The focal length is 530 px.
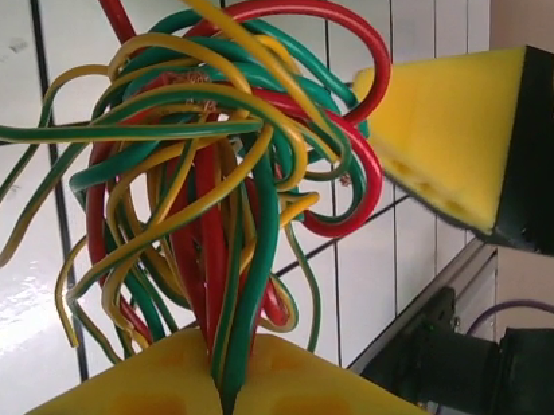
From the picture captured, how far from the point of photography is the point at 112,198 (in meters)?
0.086

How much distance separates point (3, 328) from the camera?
17.1 cm

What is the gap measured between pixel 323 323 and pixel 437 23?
29.8cm

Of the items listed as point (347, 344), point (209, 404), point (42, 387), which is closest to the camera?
point (209, 404)

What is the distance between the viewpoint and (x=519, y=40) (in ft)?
2.198

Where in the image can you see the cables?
(210, 151)

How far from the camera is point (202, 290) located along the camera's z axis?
81mm

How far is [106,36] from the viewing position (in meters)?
0.192

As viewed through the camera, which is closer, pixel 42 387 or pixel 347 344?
pixel 42 387

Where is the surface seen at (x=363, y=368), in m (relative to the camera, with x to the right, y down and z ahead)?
(0.064, 0.120, 0.417)

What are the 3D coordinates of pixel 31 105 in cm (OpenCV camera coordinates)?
(-8.3, -3.4, 16.9)

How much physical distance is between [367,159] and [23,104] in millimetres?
120

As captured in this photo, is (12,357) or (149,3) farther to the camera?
(149,3)

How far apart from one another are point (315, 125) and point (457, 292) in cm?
55.4

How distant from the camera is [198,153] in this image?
0.084 meters

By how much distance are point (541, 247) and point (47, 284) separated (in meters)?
0.164

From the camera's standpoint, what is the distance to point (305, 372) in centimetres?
7.7

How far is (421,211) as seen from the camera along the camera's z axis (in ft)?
1.628
